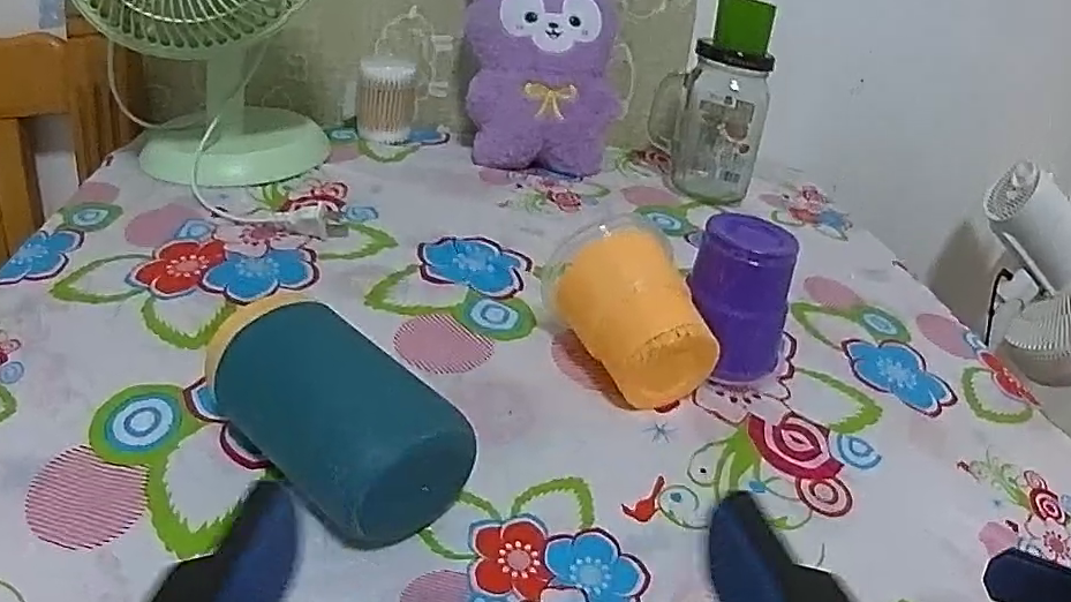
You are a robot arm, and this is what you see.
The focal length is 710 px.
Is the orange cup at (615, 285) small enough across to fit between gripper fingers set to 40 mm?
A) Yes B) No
B)
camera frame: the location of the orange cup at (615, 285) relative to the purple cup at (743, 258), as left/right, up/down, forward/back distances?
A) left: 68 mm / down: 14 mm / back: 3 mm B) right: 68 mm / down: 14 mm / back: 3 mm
A)
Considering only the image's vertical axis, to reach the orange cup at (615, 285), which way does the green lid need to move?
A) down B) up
A)
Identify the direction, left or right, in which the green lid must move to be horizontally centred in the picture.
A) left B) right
A)
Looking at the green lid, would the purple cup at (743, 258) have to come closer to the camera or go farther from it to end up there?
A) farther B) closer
A)
